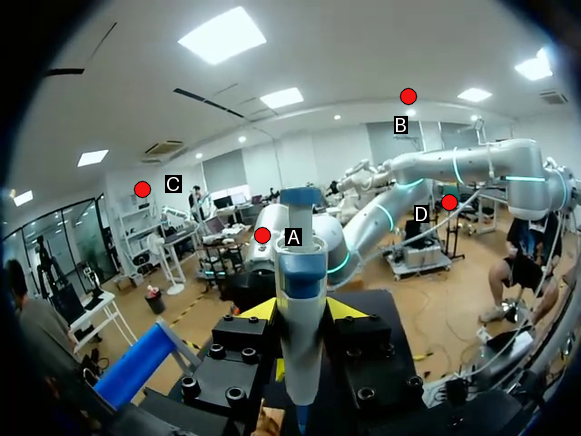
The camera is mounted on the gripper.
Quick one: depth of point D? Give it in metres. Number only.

1.89

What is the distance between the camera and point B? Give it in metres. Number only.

2.64

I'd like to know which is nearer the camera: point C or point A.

point A

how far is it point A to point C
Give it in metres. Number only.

5.06

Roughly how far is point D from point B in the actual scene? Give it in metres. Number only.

2.32

